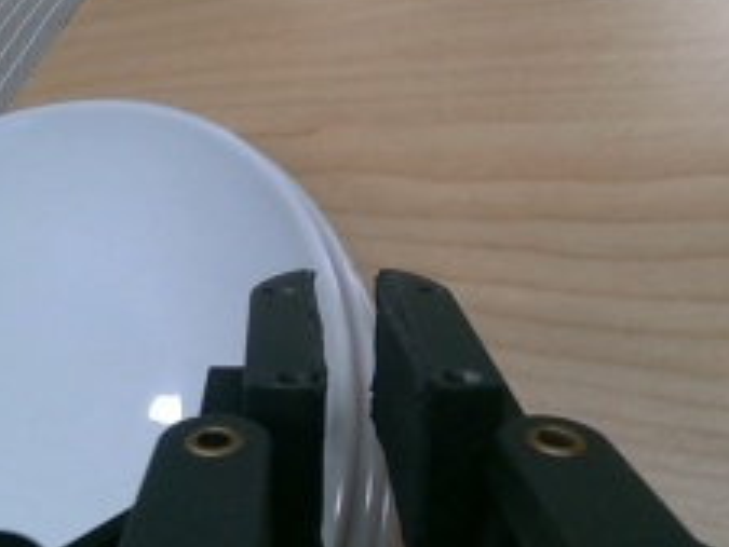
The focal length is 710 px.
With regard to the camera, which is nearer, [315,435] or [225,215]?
[315,435]

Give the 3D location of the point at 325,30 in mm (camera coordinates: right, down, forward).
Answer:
(-13, -78, 226)

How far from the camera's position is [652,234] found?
0.503 ft

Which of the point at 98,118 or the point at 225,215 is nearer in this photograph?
the point at 225,215

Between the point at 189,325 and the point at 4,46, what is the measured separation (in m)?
0.196

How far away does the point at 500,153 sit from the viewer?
177 mm

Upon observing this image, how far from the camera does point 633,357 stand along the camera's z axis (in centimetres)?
13.9

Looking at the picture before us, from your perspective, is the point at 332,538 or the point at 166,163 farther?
the point at 166,163

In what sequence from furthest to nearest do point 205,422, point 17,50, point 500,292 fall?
point 17,50, point 500,292, point 205,422

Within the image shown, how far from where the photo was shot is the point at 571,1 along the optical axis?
0.664ft

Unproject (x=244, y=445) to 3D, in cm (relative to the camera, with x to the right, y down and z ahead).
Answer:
(-1.2, 1.7, 6.7)

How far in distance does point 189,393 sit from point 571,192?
0.319 feet

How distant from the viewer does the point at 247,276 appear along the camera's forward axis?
0.151m

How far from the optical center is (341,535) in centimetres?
9.0

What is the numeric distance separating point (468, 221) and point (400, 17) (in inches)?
3.36

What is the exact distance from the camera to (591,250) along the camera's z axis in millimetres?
155

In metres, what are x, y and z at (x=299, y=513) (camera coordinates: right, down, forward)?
(-0.007, 0.026, 0.076)

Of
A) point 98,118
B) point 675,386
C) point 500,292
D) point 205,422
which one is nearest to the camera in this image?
point 205,422

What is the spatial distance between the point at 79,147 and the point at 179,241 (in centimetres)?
4.5

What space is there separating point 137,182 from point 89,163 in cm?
1.8

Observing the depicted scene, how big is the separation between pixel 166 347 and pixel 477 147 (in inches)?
3.57

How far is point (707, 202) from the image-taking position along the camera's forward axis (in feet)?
0.507

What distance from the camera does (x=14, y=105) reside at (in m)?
0.253
